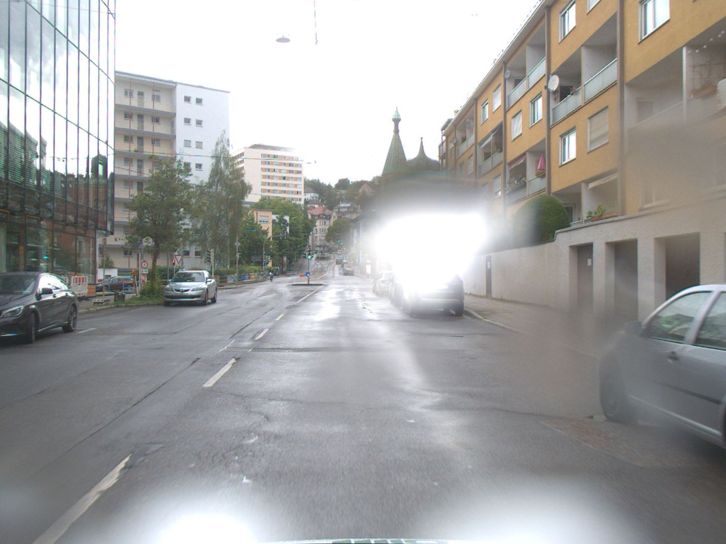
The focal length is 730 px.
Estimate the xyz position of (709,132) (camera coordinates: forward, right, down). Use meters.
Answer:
(21.26, 10.00, -3.84)

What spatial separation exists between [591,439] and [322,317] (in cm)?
1640

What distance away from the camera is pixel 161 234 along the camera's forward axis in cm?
3279

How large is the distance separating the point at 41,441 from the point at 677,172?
21.4 m

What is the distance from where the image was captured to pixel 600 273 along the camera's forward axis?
2098cm

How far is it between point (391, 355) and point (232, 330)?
6245 mm

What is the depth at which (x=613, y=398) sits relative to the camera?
7.81m

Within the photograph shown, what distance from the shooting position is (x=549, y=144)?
36.4m

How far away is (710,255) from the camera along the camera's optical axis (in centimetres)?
1499

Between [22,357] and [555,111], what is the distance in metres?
29.5

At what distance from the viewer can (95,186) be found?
3507 centimetres

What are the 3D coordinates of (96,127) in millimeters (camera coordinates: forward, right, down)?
(35178, -12882, -6668)

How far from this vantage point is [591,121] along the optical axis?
31188 millimetres

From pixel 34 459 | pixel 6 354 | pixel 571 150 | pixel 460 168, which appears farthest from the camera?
pixel 460 168

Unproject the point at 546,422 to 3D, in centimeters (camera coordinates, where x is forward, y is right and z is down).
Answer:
(776, 194, 151)

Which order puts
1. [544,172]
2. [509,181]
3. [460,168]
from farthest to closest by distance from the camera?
[460,168]
[509,181]
[544,172]

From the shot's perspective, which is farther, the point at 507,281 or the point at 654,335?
the point at 507,281

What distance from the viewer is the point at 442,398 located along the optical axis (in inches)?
366

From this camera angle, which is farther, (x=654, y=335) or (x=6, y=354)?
(x=6, y=354)

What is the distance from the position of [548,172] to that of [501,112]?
468 inches

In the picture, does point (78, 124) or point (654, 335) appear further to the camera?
point (78, 124)

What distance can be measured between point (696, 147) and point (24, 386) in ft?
64.3

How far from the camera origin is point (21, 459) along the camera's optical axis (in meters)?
6.11
